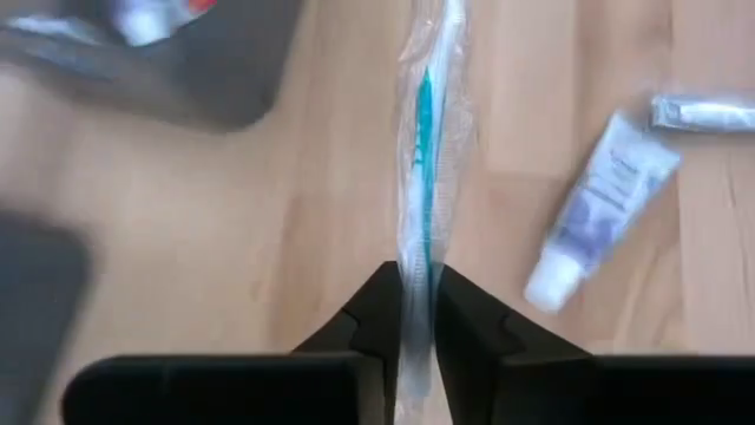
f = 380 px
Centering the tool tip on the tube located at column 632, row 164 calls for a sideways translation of 102 millimeters to the right.
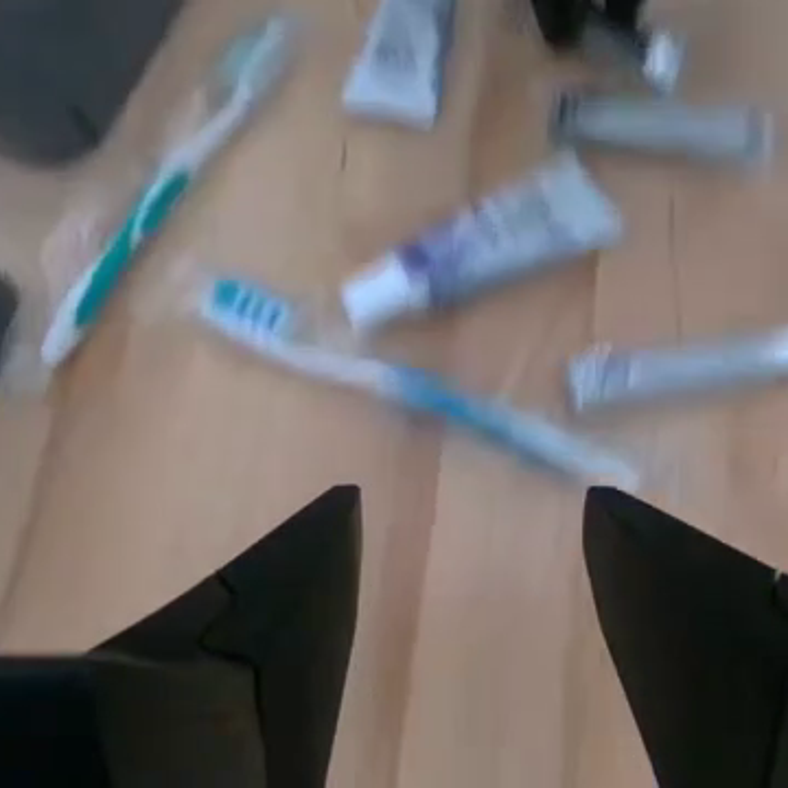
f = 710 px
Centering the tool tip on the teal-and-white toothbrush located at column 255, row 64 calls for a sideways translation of 73 millimeters to the left.
